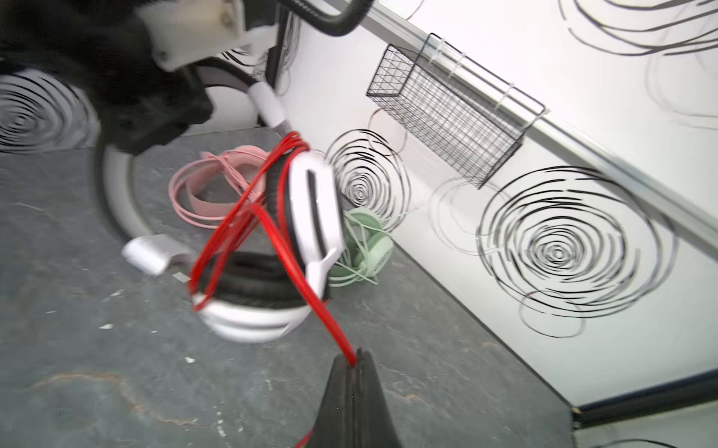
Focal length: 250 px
What's the distance from my viewpoint to the white-and-black headset at (314, 209)? Depth: 181 mm.
Looking at this photo, what's the depth of the spot at pixel (227, 296)? Somewhere near 181 mm.
Can you tell if the spot at pixel (162, 194) is more than 1200 mm away from the camera? Return a boolean. false
the spot at pixel (488, 78) further from lens than the spot at pixel (622, 394)
Return a boolean. false
Is the spot at pixel (306, 405) at less than 600 mm from the camera? Return a boolean. true
Using depth, how far is the white-and-black headset at (314, 209) from the spot at pixel (162, 194)? Around 490 mm, point to point.
